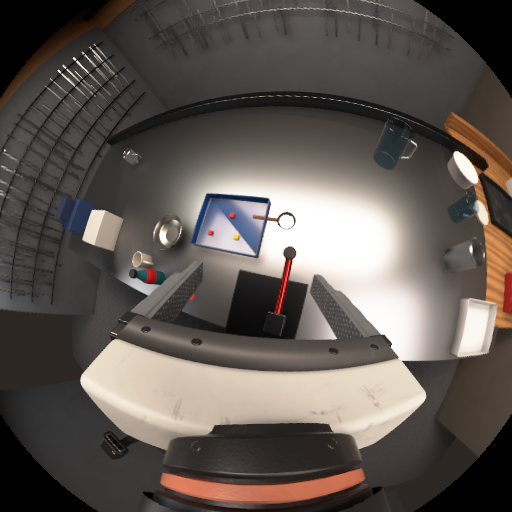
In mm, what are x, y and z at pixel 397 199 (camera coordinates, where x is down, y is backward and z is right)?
(-228, -550, 572)

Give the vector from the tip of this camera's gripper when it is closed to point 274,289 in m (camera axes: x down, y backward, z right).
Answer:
(0.084, -0.376, 0.058)

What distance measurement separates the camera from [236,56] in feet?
4.291

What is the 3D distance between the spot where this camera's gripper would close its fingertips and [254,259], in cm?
42.7

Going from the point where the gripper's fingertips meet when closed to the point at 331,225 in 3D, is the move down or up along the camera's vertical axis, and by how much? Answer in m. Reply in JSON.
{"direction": "up", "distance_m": 0.133}

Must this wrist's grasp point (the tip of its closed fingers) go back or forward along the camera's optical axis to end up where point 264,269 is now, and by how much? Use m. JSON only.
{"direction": "forward", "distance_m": 0.412}

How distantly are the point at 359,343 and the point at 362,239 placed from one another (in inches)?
23.45

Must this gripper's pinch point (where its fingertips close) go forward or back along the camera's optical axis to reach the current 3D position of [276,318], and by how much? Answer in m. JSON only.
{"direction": "forward", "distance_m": 0.250}

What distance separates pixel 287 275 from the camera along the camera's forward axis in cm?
46.6

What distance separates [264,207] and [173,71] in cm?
305.0

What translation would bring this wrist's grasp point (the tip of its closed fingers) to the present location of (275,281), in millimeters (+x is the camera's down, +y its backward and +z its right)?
(58, -380, 61)

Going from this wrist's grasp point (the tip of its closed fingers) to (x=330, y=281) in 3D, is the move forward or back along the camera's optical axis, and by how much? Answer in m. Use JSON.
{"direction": "forward", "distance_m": 0.353}

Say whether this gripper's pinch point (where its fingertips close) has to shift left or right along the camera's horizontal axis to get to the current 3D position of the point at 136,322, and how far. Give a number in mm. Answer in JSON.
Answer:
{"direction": "left", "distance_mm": 57}

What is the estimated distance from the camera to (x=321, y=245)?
59.1 centimetres

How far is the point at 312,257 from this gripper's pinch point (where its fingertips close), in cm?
42.7

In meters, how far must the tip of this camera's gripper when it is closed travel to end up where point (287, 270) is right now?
0.272

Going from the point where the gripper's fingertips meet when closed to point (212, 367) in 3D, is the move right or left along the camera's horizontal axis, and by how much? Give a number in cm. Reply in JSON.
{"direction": "left", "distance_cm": 1.7}

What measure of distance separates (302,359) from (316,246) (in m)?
0.569

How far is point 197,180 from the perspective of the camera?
2.540ft

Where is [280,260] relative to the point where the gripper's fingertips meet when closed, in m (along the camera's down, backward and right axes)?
(-0.010, -0.406, 0.081)
